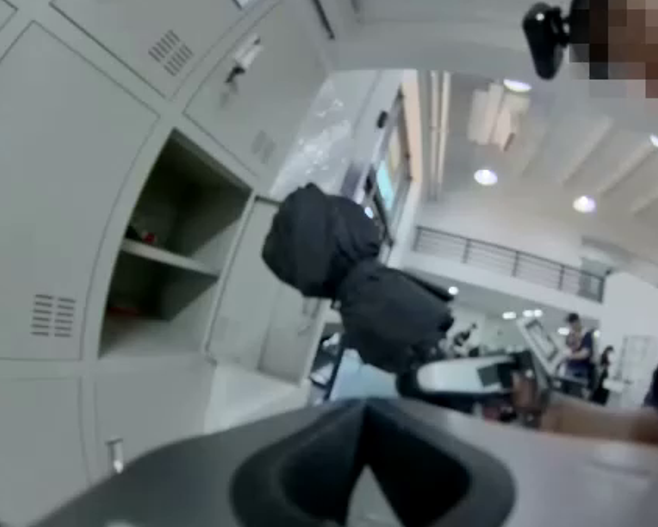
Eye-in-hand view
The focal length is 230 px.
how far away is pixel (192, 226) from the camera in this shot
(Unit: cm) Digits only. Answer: 70.3
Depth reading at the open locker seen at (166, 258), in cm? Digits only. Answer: 45.3
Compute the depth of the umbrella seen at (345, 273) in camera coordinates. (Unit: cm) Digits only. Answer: 21.8
